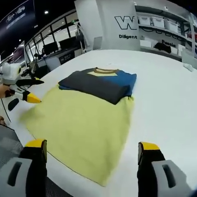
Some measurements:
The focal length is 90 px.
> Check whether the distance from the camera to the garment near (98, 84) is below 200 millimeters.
No.
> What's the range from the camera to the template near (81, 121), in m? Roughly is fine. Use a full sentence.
In this image, the depth of the template near (81, 121) is roughly 0.21 meters.
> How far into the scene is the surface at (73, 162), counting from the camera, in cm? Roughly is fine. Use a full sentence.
From the lens, the surface at (73, 162) is about 13 centimeters away.
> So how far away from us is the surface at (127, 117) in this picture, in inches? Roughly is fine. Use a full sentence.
Looking through the camera, the surface at (127, 117) is about 8 inches away.
